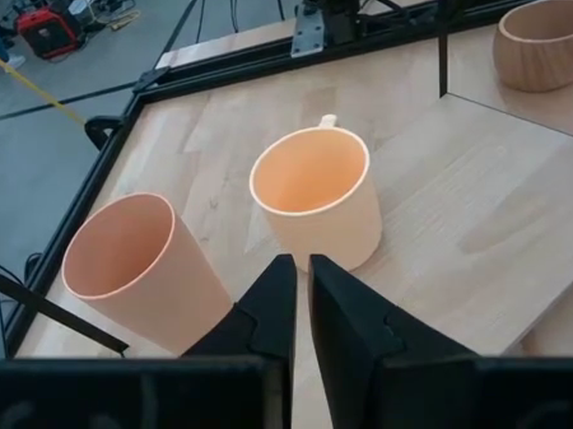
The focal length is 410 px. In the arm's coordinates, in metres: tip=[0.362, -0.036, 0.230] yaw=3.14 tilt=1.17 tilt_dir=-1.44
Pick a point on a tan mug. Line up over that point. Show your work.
Tan mug: pixel (313, 192)
Going straight down, the gripper lands: below the image
Error right in the image ≈ -0.014 m
Error up in the image ≈ 0.187 m
Image right, in the arm's axes = (cos(yaw), sin(yaw)) = (cos(3.14), sin(3.14)) = (-1.000, 0.002)
Image up, in the arm's axes = (-sin(yaw), cos(yaw)) = (-0.002, -1.000)
Move = error right × image right + error up × image up = -0.014 × (-1.000, 0.002) + 0.187 × (-0.002, -1.000) = (0.014, -0.187) m
Target = tip + move = (0.362, -0.036) + (0.014, -0.187) = (0.376, -0.223) m
Distance to move = √(0.014² + (-0.187)²) = 0.188 m
Already lined up (within 0.02 m)? 0.188 ≥ 0.02, so no
